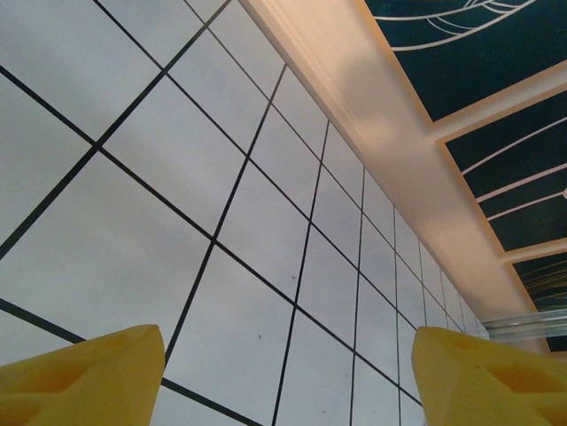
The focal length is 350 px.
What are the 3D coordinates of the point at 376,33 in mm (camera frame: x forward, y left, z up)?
(446, -122, 233)

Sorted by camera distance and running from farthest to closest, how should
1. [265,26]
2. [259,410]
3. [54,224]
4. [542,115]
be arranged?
[542,115]
[265,26]
[259,410]
[54,224]

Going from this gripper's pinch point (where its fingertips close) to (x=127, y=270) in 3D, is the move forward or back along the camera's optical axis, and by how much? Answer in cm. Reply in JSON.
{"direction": "forward", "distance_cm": 10.7}

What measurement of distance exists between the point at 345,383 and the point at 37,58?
0.344 m

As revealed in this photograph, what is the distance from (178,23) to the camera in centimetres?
31.1

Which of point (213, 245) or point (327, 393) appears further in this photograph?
point (327, 393)

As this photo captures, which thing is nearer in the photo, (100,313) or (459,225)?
(100,313)

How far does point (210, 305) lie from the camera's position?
238 mm

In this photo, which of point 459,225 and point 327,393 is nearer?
point 327,393

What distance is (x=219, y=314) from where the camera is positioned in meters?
0.242

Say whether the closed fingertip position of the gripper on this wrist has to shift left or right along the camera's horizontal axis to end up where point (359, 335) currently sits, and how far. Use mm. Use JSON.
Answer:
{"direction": "right", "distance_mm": 82}

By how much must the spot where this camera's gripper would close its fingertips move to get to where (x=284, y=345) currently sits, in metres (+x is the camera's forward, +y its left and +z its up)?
(0.187, -0.001, -0.070)

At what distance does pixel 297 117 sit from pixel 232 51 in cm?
10.8

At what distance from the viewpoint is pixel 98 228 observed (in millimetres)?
196

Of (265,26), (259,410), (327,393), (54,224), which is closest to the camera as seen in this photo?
(54,224)

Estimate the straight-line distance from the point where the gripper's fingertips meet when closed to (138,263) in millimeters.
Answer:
144

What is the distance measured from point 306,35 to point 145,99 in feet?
0.950

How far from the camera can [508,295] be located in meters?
0.783

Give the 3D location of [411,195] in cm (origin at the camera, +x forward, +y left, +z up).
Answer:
(62.4, -23.1, 3.5)

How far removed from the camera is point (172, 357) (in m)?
0.204

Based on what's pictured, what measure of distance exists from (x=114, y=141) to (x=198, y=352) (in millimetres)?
144

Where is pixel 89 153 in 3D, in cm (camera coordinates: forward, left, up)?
(20.6, 11.4, 3.7)

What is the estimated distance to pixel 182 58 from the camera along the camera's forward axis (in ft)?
0.988

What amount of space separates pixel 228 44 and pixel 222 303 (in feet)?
0.875

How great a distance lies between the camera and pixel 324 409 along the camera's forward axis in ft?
0.958

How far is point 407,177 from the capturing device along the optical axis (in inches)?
23.53

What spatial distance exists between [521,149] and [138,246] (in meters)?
0.563
